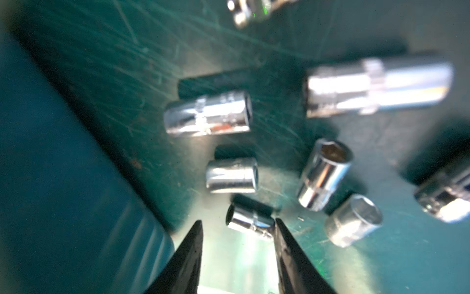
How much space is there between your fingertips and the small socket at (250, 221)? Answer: 1.7 cm
